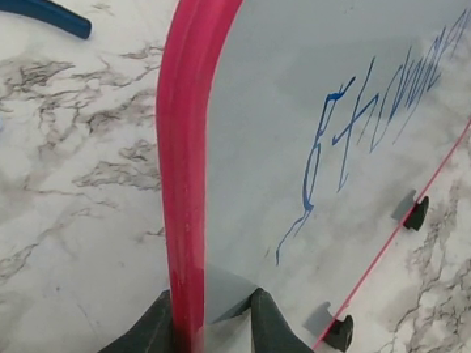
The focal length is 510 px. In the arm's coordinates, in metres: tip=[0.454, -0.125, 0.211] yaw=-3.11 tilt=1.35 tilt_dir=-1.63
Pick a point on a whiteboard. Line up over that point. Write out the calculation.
Whiteboard: at (323, 83)
Spot straight below the gripper: (216, 303)
Error right in the image ~ 0.002 m
Error up in the image ~ 0.029 m
Image right, in the arm's axes = (cos(yaw), sin(yaw)) = (cos(-3.11), sin(-3.11)) = (-1.000, -0.032)
Image up, in the arm's axes = (-sin(yaw), cos(yaw)) = (0.032, -1.000)
Move = error right * image right + error up * image up = 0.002 * (-1.000, -0.032) + 0.029 * (0.032, -1.000) = (-0.001, -0.029) m
Goal = tip + move = (0.454, -0.125) + (-0.001, -0.029) = (0.453, -0.154) m
Length of the move = sqrt((-0.001)**2 + (-0.029)**2) = 0.029 m
Already lined up (within 0.02 m)? 0.029 >= 0.02, so no
